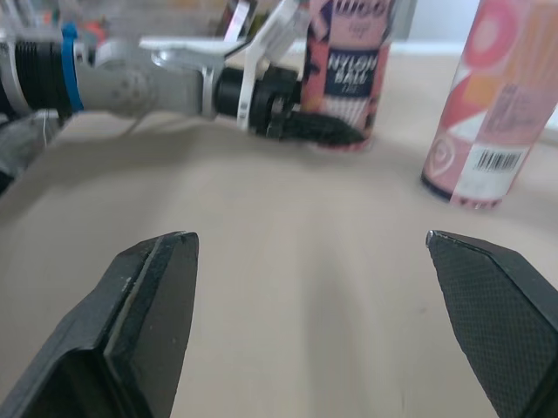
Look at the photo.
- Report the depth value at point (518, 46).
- about 19.5 cm
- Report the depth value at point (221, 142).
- about 32.6 cm
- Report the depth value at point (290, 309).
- about 17.9 cm
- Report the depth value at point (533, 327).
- about 6.2 cm
